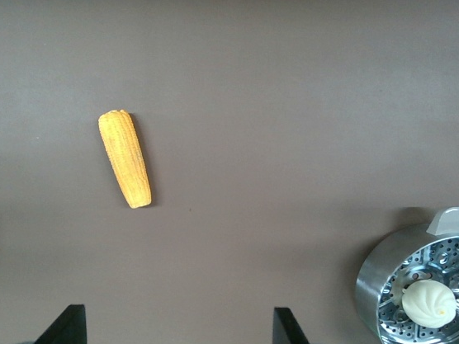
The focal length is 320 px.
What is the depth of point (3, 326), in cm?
59.4
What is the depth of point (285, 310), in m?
0.138
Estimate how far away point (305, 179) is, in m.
0.531
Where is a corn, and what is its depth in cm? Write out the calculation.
Location: (115, 126)
Endpoints: (111, 112), (142, 205)
Size in pixels = √((142 - 111)² + (205 - 112)²) = 98 px
Physical size ≈ 15.1 cm
Depth = focal length · physical size / size in pixels = 320 · 15.1 / 98 = 49.3 cm
